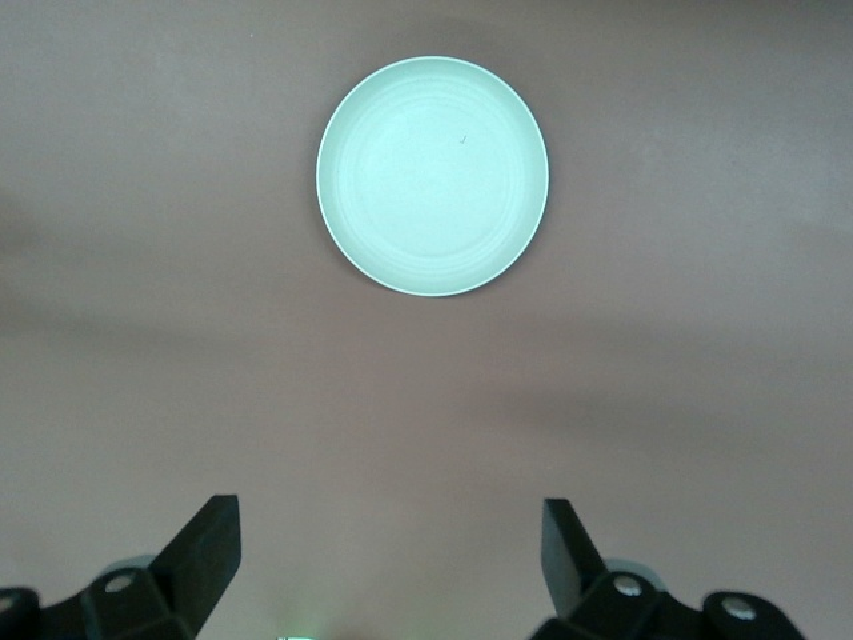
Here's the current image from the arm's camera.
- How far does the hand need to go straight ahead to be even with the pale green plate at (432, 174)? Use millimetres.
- 379 millimetres.
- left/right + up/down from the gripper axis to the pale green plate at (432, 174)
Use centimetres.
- 1.7 centimetres right and 16.7 centimetres up.
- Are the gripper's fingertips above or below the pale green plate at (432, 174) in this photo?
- Below.
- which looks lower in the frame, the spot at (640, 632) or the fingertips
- The spot at (640, 632).
